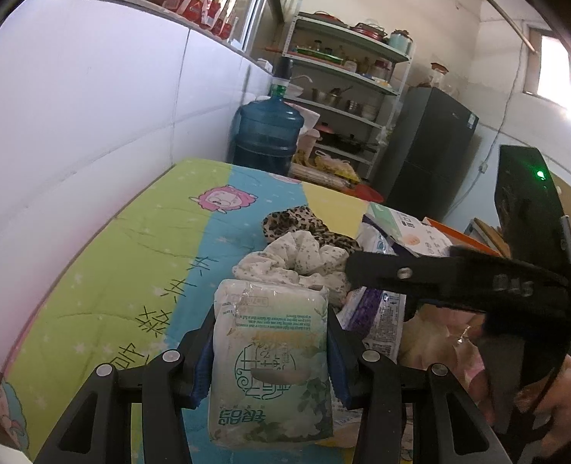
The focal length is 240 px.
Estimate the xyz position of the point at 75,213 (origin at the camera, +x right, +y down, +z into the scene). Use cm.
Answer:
(-21.6, -2.4, 17.2)

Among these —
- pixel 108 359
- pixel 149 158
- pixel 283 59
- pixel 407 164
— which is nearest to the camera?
pixel 108 359

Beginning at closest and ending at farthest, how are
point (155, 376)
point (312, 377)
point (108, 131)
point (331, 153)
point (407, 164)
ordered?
point (155, 376)
point (312, 377)
point (108, 131)
point (407, 164)
point (331, 153)

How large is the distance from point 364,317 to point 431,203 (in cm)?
224.8

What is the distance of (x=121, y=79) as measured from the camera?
0.592 feet

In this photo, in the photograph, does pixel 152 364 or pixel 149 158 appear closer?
pixel 152 364

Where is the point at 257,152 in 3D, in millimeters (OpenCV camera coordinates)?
(-110, -328, 927)

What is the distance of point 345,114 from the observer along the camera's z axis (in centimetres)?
176.6

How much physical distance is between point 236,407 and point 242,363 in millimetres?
19

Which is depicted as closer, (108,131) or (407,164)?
(108,131)

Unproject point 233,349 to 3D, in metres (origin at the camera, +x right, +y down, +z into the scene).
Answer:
(-0.020, 0.046, 0.083)

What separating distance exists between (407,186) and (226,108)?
5.605ft

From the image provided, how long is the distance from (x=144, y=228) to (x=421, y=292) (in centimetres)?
25.9

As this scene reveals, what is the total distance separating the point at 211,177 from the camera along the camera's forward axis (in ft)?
1.195

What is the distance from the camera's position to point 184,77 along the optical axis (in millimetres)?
333

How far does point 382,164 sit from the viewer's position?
2.145m

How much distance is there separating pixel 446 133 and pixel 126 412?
2237 mm

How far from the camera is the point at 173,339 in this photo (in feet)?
0.468

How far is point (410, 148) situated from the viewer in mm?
1667

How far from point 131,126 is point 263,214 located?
219 mm

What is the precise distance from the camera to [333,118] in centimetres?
202.1

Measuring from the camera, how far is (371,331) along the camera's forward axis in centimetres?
14.3

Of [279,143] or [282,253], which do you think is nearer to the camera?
[282,253]
